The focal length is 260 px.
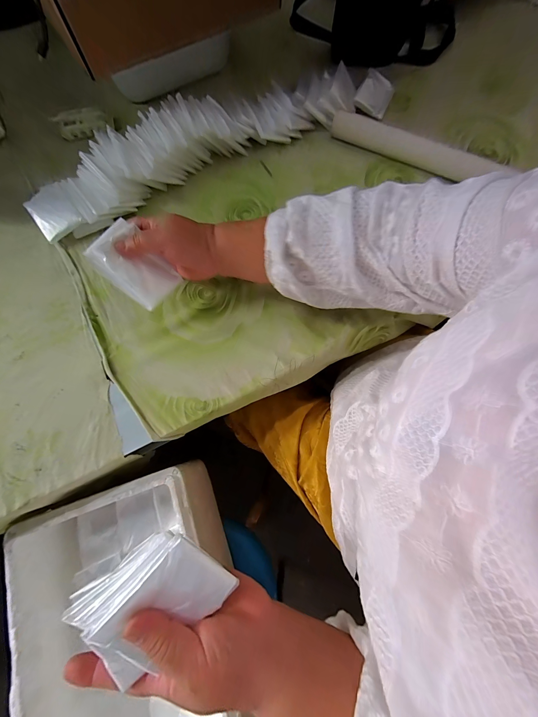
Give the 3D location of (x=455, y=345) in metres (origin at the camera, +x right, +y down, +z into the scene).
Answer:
(0.152, -0.010, 0.213)

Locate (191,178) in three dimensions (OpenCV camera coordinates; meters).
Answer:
(-0.137, -0.320, 0.466)

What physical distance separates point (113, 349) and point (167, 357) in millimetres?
81

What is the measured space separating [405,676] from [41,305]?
1.841 feet

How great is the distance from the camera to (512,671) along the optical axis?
0.387ft

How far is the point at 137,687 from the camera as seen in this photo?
0.673 ft

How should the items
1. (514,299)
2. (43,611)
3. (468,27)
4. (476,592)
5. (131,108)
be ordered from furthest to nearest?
(468,27)
(131,108)
(43,611)
(514,299)
(476,592)

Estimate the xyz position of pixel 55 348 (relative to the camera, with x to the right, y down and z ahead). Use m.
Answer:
(-0.310, -0.014, 0.380)

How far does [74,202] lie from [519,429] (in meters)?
0.593

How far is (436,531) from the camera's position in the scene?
6.74 inches

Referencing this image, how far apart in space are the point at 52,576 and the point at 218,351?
424 millimetres

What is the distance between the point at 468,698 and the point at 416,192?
345 millimetres

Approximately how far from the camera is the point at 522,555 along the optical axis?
5.28 inches

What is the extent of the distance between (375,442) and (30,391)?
0.454 m

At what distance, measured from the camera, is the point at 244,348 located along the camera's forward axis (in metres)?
0.377

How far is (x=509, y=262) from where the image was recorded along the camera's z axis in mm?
185

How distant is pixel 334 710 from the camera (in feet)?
0.660

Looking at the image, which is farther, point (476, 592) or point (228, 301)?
point (228, 301)

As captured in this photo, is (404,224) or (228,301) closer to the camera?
(404,224)

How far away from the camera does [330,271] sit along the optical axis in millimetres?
294

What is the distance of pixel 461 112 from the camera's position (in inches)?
21.52

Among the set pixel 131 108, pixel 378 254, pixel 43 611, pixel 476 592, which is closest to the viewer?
pixel 476 592

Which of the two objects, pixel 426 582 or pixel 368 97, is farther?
pixel 368 97
